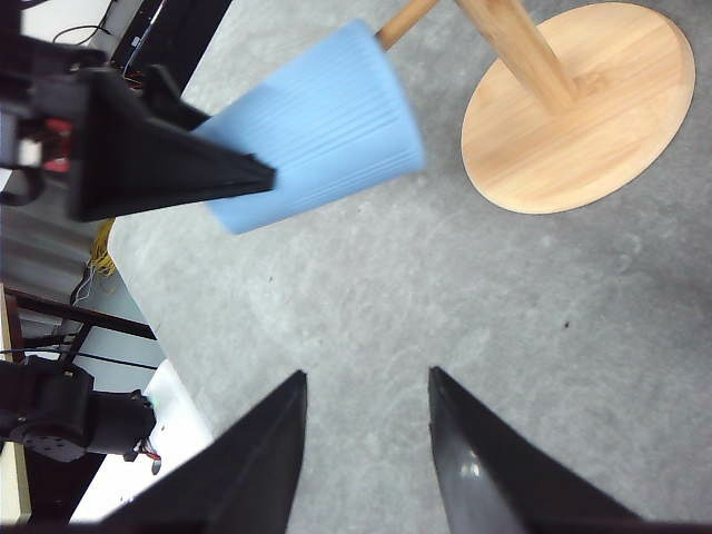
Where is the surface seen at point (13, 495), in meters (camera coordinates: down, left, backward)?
(0.363, 0.556, -0.790)

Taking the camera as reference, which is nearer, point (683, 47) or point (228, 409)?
point (683, 47)

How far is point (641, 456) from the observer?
24.7cm

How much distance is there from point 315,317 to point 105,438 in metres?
0.28

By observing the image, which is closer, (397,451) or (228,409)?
(397,451)

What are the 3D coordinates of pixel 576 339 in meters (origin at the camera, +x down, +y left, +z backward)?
(0.042, -0.119, -0.286)

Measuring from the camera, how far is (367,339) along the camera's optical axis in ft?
1.28

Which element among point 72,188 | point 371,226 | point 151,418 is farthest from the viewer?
point 151,418

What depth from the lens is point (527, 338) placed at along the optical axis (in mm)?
305

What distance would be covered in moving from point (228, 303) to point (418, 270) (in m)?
0.25

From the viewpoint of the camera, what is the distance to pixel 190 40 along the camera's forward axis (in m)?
1.51

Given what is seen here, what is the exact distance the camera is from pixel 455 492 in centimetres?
9.8

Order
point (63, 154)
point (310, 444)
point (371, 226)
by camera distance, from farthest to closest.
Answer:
point (371, 226) → point (310, 444) → point (63, 154)

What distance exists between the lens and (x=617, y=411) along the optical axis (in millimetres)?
260

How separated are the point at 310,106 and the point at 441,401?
14.4 centimetres

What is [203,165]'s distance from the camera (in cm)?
21.9

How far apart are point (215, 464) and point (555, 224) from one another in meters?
0.28

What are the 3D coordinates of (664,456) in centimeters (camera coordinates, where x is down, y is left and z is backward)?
(9.1, -14.2, -24.0)

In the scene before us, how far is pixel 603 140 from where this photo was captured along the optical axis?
304 millimetres

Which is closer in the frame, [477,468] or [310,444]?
[477,468]

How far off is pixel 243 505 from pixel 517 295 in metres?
0.27

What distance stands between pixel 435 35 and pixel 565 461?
37.0 centimetres

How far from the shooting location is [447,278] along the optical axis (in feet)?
1.18
